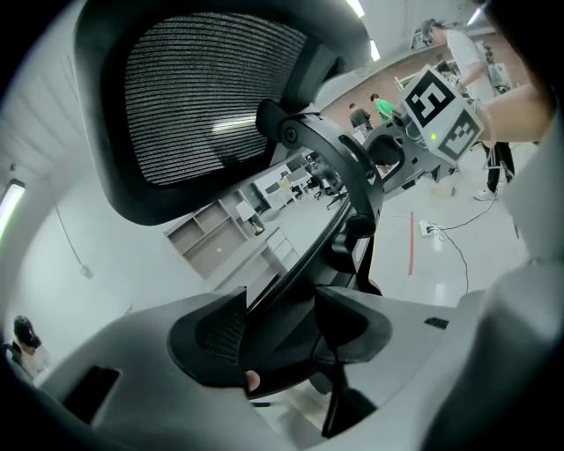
- lens-to-point at (187, 237) distance: 1.13 metres
- deeper of the point at (389, 151) and the point at (300, 176): the point at (300, 176)
- measured depth of the point at (288, 246): 1.39 metres
- distance camera to the point at (282, 235): 1.34 metres
